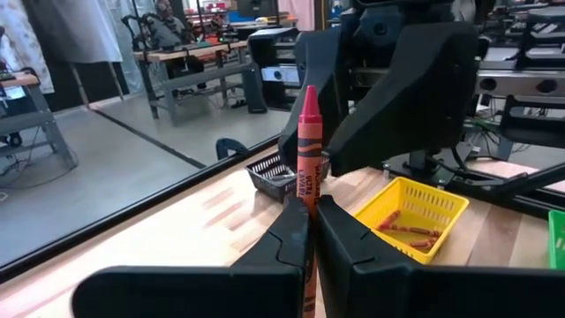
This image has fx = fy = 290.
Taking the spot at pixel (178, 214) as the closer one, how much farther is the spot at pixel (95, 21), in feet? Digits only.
13.5

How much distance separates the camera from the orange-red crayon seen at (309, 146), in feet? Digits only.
0.3

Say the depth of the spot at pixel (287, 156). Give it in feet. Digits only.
0.4

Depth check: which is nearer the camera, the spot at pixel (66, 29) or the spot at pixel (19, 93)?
spot at pixel (19, 93)

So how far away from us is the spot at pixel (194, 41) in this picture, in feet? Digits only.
12.3

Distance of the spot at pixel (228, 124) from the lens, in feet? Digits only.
11.9

